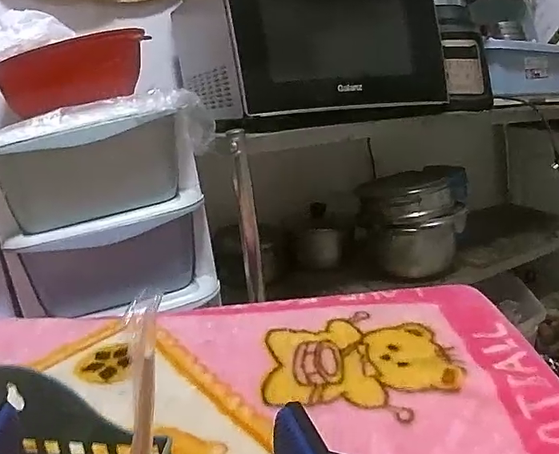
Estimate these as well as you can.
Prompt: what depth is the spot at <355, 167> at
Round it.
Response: 53 inches

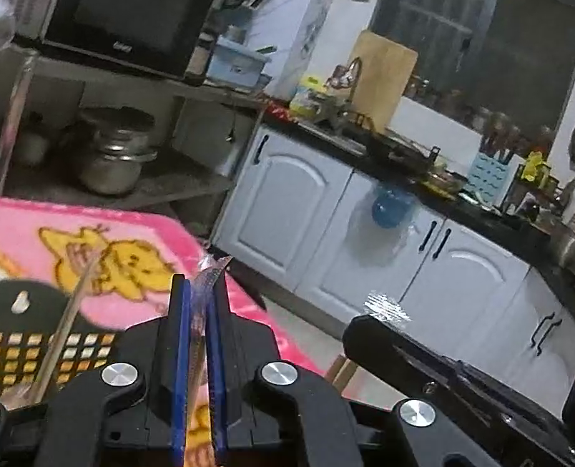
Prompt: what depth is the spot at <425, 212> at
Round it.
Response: 65 inches

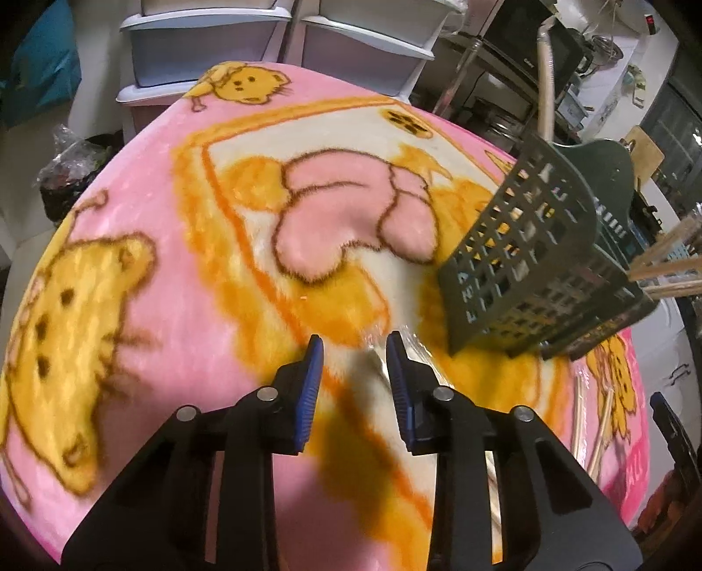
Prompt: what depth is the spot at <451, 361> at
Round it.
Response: 6 inches

